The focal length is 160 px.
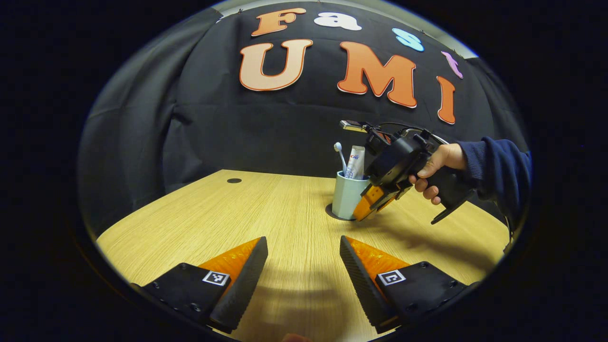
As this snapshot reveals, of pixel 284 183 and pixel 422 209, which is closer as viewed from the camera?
pixel 422 209

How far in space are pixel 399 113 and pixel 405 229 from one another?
535 mm

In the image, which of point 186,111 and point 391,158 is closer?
point 391,158

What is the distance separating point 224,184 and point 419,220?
64.3 centimetres

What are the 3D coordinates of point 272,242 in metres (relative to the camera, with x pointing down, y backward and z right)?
(0.136, -0.246, -0.056)

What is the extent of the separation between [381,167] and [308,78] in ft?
1.68

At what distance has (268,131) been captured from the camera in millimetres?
583

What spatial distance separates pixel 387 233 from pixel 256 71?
76.5 centimetres

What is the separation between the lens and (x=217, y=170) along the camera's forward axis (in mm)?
668

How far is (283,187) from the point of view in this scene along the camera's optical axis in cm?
51.7

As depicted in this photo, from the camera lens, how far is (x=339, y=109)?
0.53 m

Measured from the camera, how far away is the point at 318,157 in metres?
0.62

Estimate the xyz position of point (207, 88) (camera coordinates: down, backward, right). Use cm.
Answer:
(-45.5, -48.0, -44.5)

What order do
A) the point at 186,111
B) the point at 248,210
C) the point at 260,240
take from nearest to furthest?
the point at 260,240
the point at 248,210
the point at 186,111

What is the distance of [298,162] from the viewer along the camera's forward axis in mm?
633

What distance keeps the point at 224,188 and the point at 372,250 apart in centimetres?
48.0

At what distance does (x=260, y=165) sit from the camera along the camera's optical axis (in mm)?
647

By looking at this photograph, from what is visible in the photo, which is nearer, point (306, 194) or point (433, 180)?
point (433, 180)

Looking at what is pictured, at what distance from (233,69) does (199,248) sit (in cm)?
74.0

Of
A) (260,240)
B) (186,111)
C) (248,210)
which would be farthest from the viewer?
(186,111)

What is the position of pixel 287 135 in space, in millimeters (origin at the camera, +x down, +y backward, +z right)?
(-180, -587, -68)

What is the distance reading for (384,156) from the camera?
0.636 feet

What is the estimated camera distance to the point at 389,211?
1.261 feet
